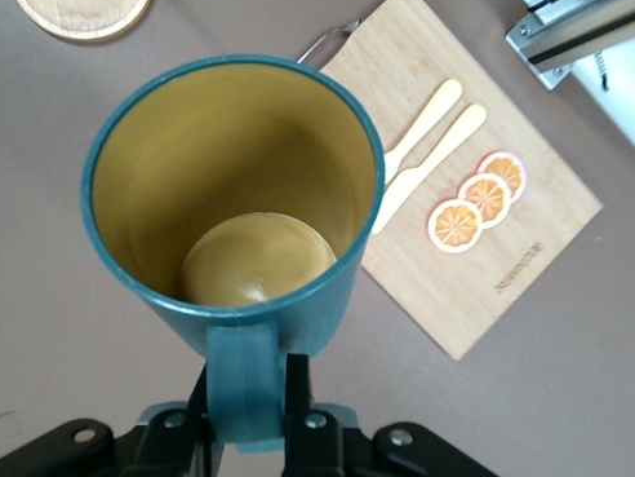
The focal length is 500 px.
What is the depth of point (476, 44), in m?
0.545
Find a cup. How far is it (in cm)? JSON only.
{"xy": [225, 137], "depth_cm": 17.8}
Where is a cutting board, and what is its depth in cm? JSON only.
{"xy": [403, 52], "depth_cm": 51.9}
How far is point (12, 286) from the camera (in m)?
0.492
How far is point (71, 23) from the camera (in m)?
0.481
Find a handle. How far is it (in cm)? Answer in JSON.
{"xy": [471, 118], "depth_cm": 52.5}
